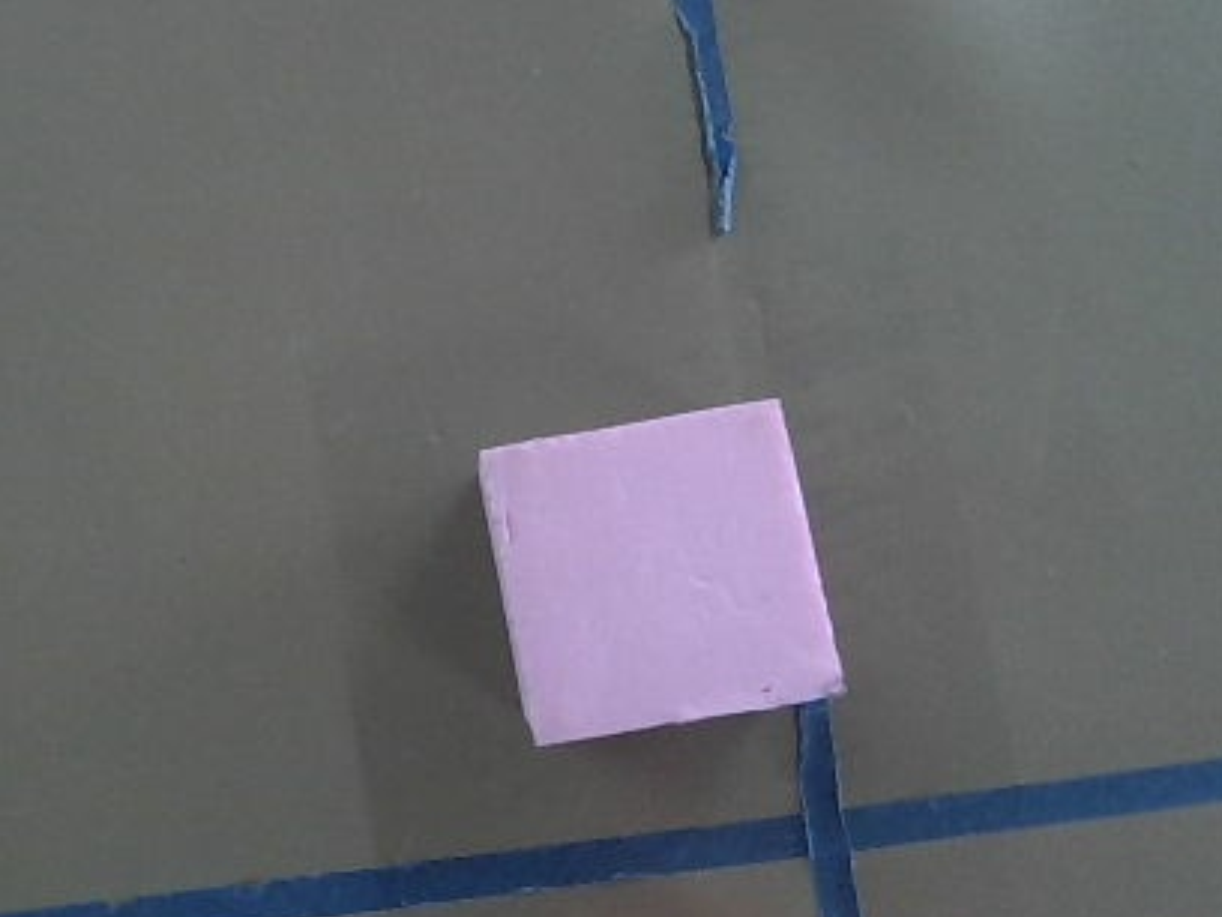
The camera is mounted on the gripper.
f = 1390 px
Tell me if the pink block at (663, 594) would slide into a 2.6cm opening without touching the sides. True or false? False.
